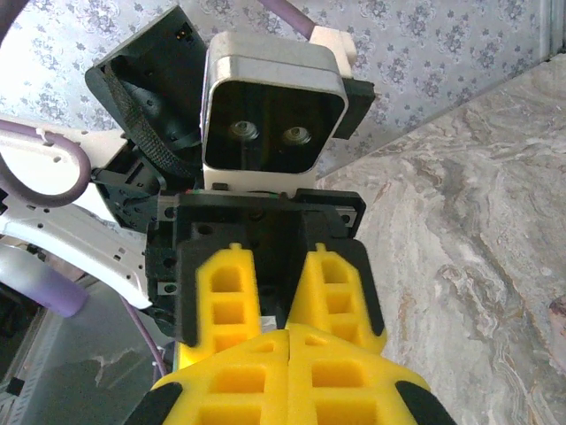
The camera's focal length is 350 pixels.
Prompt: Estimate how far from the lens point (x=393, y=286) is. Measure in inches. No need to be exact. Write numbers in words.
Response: eighteen inches

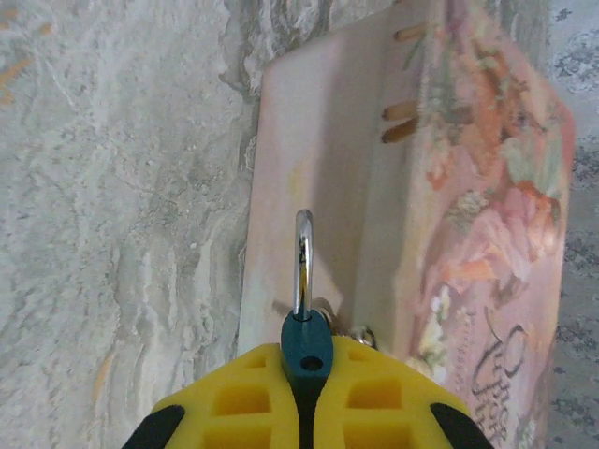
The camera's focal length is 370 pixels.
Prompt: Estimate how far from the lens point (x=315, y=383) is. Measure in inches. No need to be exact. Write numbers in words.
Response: three inches

